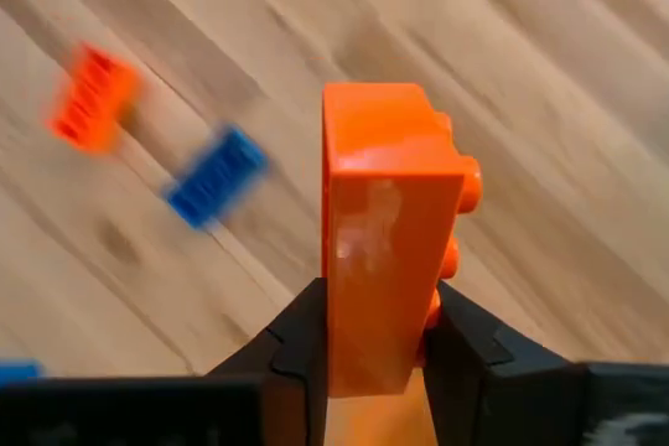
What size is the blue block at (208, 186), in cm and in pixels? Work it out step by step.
Actual span ≈ 6.7 cm
Endpoints: (181, 216), (252, 141)
Span in the image = √((252 − 181)² + (216 − 141)²) = 103 px
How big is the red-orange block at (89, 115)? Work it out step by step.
Actual span ≈ 6.4 cm
Endpoints: (76, 147), (113, 57)
Span in the image = √((113 − 76)² + (147 − 57)²) = 97 px
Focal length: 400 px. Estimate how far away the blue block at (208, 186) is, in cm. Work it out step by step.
Distance = focal length × actual span / span in the image = 400 × 6.7 / 103 = 26.0 cm
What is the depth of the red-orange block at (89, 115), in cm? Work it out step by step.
Distance = focal length × actual span / span in the image = 400 × 6.4 / 97 = 26.4 cm
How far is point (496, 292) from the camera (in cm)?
25.9
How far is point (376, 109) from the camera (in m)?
0.07
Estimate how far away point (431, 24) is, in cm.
25.7
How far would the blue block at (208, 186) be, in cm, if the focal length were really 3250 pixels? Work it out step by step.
Distance = focal length × actual span / span in the image = 3250 × 6.7 / 103 = 211.4 cm
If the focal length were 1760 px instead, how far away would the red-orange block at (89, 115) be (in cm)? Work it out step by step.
Distance = focal length × actual span / span in the image = 1760 × 6.4 / 97 = 116.1 cm
